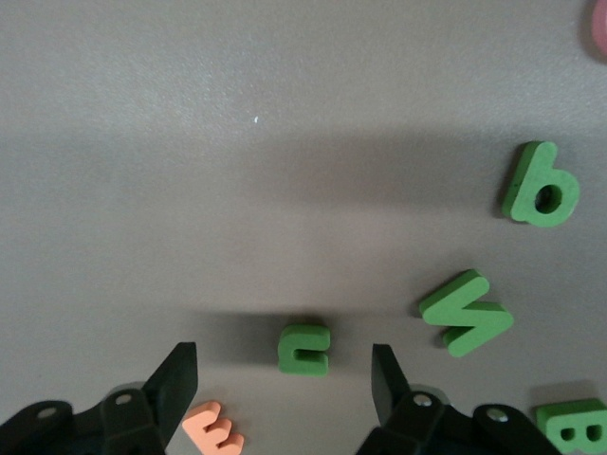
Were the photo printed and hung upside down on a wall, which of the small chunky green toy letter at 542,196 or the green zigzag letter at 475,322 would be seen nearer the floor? the small chunky green toy letter
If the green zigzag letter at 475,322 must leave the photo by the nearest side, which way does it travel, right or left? right
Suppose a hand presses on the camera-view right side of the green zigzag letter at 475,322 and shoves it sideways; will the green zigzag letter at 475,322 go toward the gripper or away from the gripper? toward the gripper
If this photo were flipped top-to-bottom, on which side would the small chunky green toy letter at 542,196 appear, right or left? right
